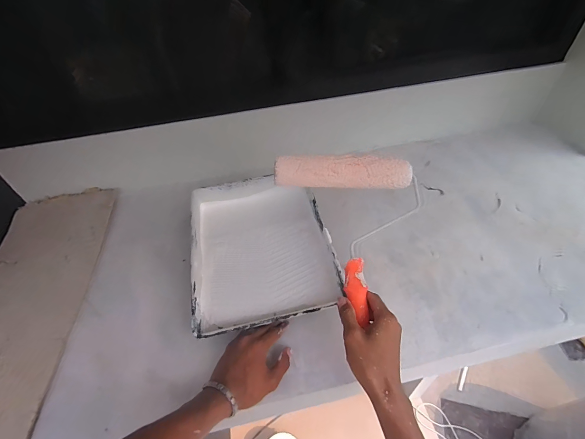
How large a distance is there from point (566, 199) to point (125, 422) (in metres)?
1.039

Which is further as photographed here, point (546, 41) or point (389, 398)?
point (546, 41)

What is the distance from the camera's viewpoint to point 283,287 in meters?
0.559

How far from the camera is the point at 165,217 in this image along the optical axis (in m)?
0.729

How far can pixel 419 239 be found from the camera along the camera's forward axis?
0.620 meters

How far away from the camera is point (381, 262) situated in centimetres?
59.5

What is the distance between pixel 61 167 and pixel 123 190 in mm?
149

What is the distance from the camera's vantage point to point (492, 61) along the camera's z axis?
2.870 ft

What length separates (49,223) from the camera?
0.719 m

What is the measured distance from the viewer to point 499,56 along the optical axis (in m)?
0.863

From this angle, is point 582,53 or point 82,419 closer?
point 82,419

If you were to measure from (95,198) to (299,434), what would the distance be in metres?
2.332

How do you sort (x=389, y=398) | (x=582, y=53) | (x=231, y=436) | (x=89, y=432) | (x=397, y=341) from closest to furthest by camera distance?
1. (x=389, y=398)
2. (x=397, y=341)
3. (x=89, y=432)
4. (x=582, y=53)
5. (x=231, y=436)

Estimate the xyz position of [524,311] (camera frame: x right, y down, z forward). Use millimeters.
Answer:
(409, 163, 502)

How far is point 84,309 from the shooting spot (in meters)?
0.562

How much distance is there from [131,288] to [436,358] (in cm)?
59.3

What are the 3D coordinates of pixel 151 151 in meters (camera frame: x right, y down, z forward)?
(-0.388, -0.187, 0.782)

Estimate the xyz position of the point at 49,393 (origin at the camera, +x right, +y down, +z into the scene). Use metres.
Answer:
(-0.386, 0.275, 0.451)

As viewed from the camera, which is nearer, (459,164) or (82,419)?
(82,419)

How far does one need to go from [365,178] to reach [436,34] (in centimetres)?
69.8

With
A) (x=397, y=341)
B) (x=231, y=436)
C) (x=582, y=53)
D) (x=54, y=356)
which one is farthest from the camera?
(x=231, y=436)

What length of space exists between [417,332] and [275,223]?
366 mm

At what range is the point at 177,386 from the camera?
1.500 ft
